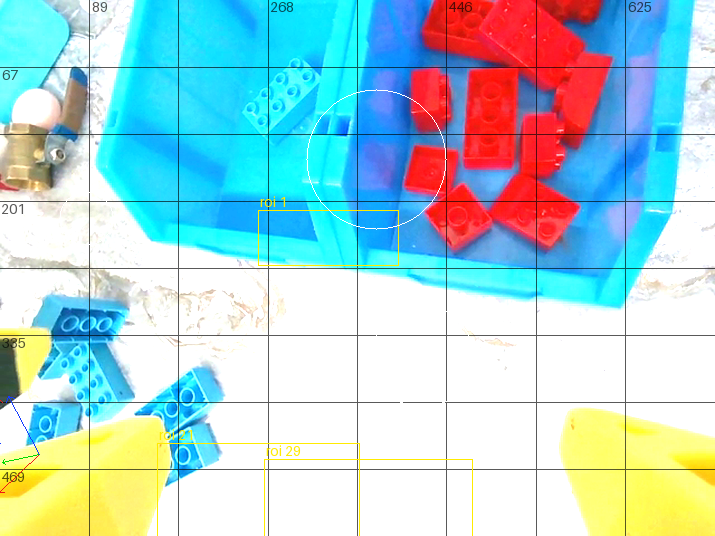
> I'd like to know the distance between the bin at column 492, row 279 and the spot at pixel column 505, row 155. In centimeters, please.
10 centimeters
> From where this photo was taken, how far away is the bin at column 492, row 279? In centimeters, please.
24 centimeters
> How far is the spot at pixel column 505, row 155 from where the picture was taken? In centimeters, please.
29 centimeters
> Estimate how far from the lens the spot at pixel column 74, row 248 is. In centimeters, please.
41 centimeters
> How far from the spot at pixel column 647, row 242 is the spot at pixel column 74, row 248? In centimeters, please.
45 centimeters
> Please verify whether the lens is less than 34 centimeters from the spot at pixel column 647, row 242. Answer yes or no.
yes
